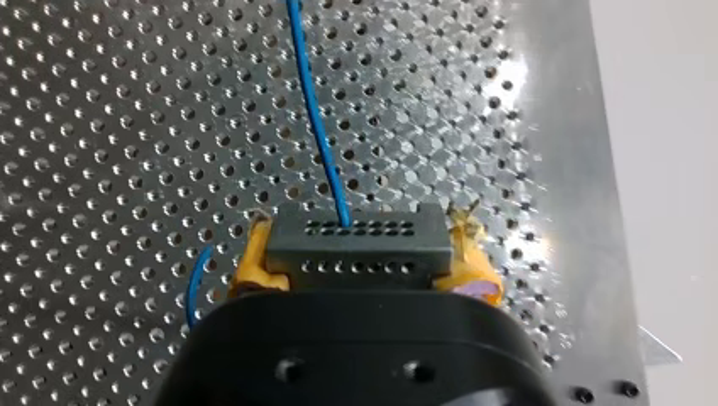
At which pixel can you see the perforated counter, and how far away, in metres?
[109,127], 0.335 metres

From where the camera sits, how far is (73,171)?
334mm

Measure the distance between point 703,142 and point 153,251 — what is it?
0.373m

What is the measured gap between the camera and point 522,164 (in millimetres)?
335

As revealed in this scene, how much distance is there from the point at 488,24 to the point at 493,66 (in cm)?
2.8

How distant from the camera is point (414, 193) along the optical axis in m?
0.335

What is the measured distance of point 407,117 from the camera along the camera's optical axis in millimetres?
337

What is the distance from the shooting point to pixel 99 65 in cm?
33.6

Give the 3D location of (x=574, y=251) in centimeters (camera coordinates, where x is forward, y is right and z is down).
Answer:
(33.3, 14.2, 2.8)

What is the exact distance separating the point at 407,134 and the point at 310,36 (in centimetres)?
9.1

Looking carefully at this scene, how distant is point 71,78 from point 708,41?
0.426 metres

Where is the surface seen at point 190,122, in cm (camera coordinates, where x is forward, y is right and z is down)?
(33.5, -11.0, -5.7)

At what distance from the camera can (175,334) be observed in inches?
13.09

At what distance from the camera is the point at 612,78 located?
342 mm

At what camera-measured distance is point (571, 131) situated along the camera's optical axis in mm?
335

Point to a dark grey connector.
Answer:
[356, 237]

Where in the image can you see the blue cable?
(317, 119)
